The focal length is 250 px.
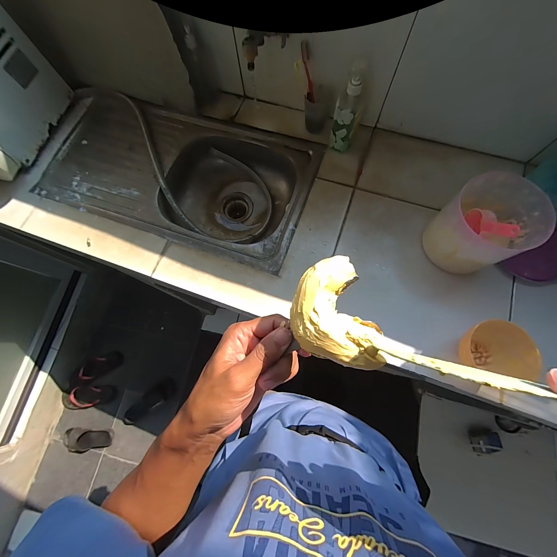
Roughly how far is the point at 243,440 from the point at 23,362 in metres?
1.43

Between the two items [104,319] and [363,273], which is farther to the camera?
[104,319]

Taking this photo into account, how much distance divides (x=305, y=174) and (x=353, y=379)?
0.56 metres

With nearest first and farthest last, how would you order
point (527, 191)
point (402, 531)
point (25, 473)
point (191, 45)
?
point (402, 531)
point (527, 191)
point (191, 45)
point (25, 473)

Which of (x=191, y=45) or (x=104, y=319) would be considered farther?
(x=104, y=319)

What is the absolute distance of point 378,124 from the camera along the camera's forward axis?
70.0 centimetres

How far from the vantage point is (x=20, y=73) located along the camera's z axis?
626mm

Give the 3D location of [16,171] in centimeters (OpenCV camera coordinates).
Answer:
(-69.0, -28.2, 66.0)

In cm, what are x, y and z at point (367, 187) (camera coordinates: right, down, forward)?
(23.1, -23.8, 65.3)

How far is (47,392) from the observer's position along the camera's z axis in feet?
4.17

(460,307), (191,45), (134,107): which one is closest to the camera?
(460,307)

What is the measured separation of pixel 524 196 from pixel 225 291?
0.63 metres

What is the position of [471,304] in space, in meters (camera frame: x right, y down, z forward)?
(0.434, 0.057, 0.562)

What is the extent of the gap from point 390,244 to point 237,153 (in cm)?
53.3

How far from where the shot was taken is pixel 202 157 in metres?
0.75

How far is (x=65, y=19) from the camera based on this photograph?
67.4 centimetres

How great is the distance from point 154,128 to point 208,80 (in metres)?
0.21

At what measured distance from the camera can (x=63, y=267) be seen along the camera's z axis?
124.5 centimetres

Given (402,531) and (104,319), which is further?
(104,319)

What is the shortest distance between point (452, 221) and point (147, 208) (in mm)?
703

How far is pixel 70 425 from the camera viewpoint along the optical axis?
1311 mm

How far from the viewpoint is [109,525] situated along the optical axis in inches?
9.16

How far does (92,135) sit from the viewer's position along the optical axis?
745 mm
